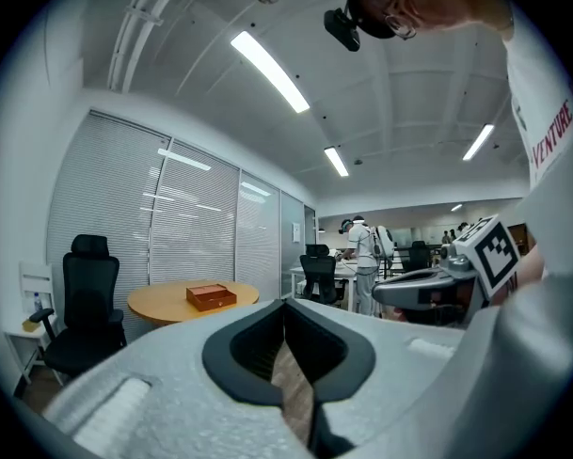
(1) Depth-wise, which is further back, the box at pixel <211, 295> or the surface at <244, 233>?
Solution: the surface at <244, 233>
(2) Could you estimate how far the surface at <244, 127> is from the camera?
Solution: 2.24 meters
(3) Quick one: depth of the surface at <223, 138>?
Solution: 1.90 meters
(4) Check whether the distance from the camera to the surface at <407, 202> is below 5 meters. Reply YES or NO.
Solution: YES
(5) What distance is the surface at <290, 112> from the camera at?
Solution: 2.22 meters
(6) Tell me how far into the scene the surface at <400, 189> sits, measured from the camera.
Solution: 3.48 meters
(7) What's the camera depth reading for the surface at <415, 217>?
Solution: 3.58 meters
